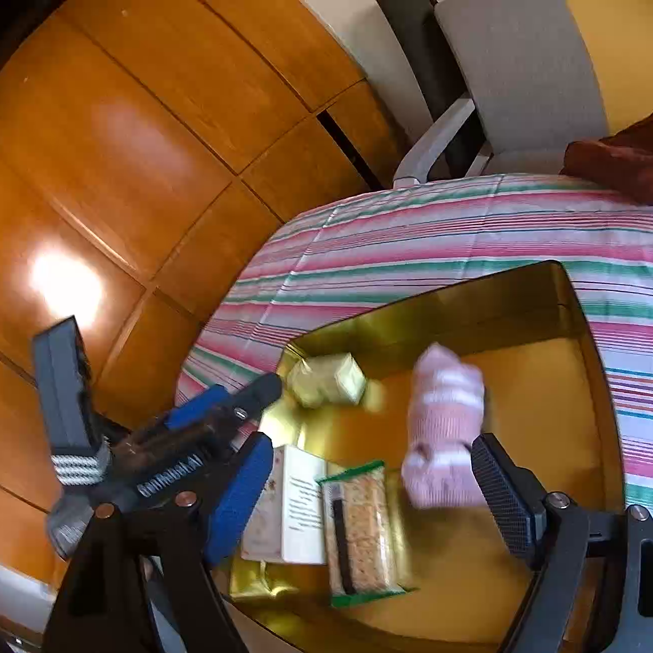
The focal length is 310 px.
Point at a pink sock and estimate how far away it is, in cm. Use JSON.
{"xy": [446, 409], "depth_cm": 19.5}
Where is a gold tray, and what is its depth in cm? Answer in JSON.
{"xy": [516, 323], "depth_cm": 23.6}
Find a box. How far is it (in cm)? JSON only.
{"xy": [285, 527], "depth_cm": 18.9}
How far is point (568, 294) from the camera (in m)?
0.18
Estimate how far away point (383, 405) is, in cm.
27.3
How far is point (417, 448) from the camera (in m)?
0.20
